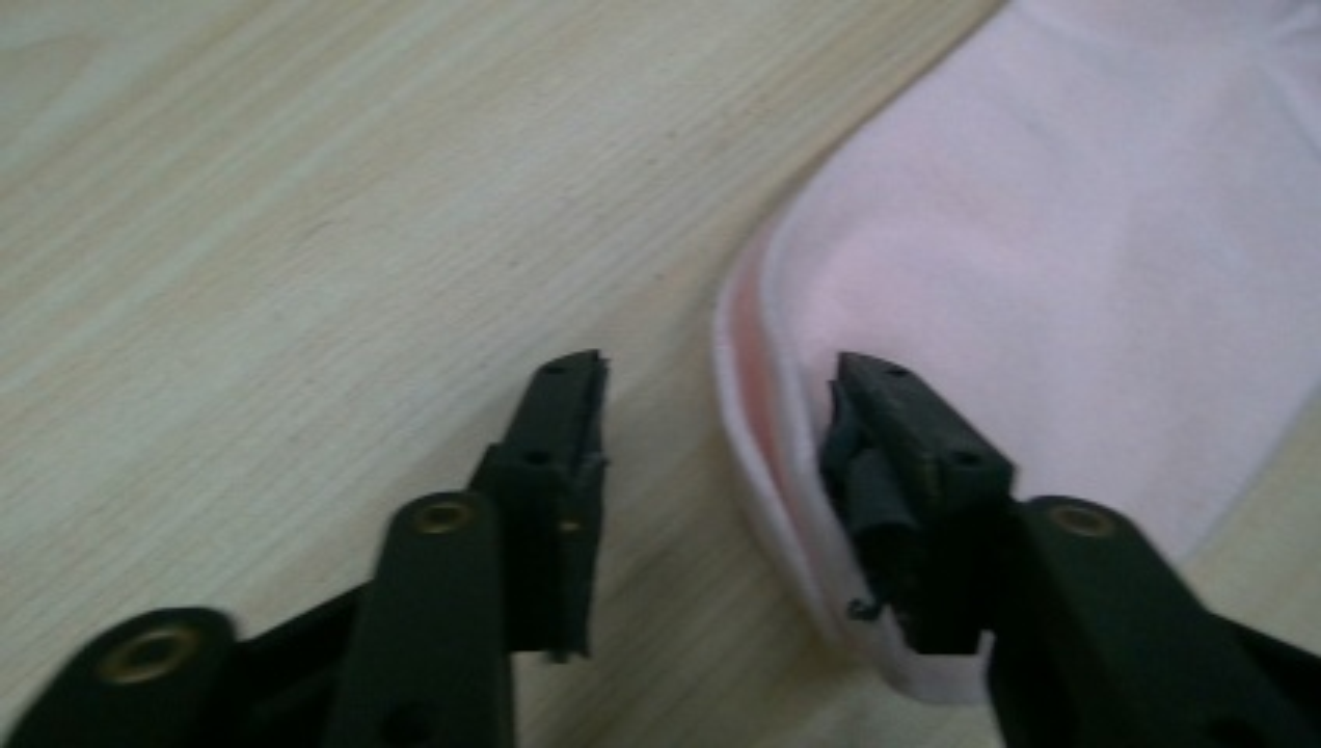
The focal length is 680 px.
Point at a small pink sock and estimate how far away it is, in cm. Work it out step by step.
Position in the image: (1048, 241)
Endpoints: (893, 107), (1227, 502)
Apparent size = sqrt((1227 - 893)^2 + (502 - 107)^2) = 517 px
Actual size: about 9.2 cm
Distance from the camera = focal length * actual size / apparent size = 680 * 9.2 / 517 = 12.1 cm
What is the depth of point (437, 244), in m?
0.121
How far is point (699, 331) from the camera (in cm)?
11.9
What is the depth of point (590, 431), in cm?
8.7
